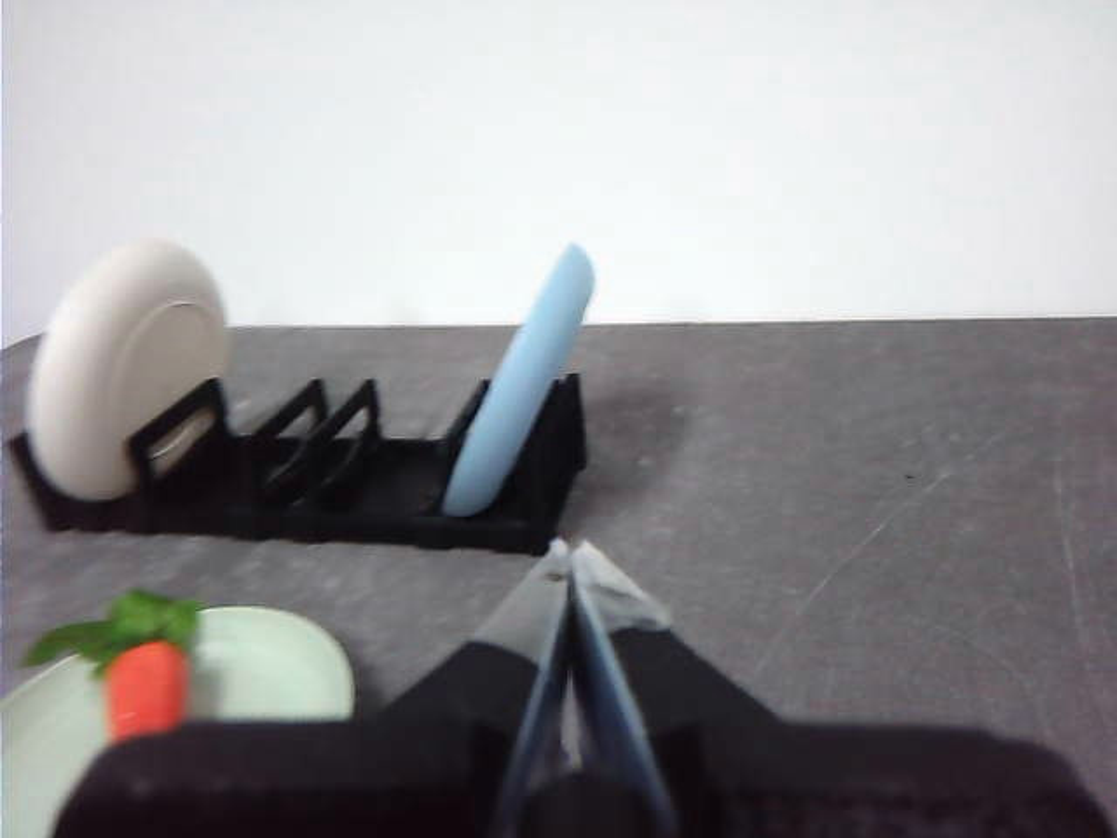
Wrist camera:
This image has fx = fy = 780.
distance camera to the plate seen at (137, 336) (m) = 0.53
est. length of the plate seen at (137, 336) (m) = 0.17
